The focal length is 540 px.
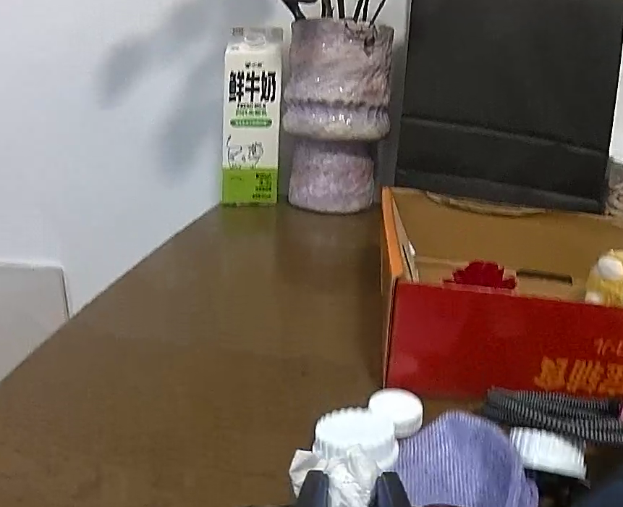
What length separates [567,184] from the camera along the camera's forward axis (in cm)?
60.7

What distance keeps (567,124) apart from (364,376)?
1.462 feet

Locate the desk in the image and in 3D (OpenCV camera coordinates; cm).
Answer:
(142,338), at (-12.0, 5.7, 36.6)

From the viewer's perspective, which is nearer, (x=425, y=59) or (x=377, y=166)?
(x=425, y=59)

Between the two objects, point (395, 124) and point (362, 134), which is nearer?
point (362, 134)

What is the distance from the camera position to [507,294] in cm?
27.1

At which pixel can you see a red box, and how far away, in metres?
(576, 353), 0.277 metres

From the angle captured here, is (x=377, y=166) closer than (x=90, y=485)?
No

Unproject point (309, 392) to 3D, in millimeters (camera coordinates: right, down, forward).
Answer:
(-2, 80, 308)

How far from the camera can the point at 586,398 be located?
11.28 inches

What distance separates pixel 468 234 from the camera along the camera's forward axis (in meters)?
0.50

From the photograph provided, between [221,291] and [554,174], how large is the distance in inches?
16.68

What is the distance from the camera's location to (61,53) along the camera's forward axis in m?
0.80

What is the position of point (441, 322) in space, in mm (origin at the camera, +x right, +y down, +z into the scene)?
(69, 36, 282)

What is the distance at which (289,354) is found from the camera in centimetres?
34.8

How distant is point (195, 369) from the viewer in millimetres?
330

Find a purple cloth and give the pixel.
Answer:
(460, 468)

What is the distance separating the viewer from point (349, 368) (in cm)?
33.3

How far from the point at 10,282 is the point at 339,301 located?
81.4 centimetres

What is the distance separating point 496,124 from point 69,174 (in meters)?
0.68
